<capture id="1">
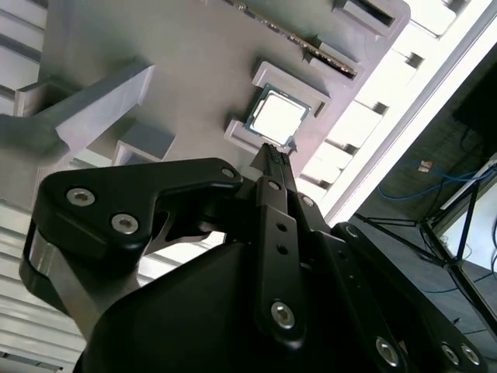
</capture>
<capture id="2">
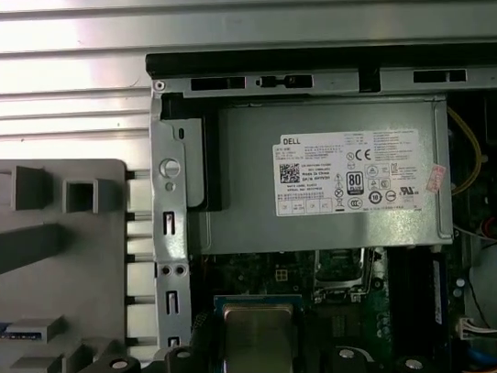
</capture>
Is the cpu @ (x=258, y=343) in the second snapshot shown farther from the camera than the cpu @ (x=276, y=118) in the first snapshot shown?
no
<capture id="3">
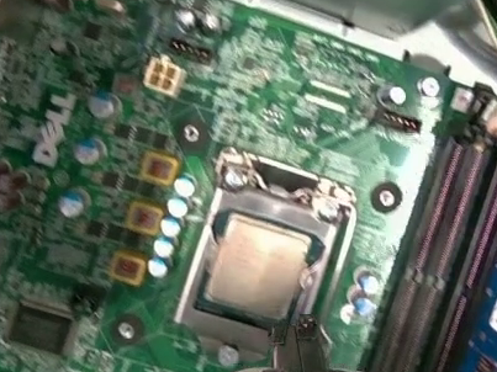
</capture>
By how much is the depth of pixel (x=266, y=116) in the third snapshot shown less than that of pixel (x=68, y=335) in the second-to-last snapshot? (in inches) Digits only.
6.2
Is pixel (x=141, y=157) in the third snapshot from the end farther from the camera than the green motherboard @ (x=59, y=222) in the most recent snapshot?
yes
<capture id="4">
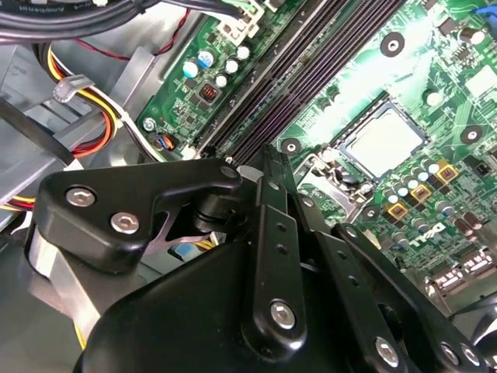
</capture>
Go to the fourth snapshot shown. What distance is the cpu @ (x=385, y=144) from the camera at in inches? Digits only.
7.0
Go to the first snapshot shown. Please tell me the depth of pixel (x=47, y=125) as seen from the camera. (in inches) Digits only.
4.7
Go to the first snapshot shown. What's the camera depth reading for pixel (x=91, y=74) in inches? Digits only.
9.0
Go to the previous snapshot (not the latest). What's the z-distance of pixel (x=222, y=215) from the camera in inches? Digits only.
6.8
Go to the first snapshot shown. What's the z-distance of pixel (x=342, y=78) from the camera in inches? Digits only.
7.9
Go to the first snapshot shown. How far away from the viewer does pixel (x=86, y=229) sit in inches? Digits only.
2.7
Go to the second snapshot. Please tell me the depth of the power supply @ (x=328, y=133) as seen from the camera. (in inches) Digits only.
7.5
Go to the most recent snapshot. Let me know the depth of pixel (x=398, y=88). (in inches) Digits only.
6.6
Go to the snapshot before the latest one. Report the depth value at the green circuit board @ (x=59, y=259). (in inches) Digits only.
7.1
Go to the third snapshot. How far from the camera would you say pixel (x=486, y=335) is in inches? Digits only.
6.6
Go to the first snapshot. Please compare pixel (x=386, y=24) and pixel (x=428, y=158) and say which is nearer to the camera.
pixel (x=386, y=24)
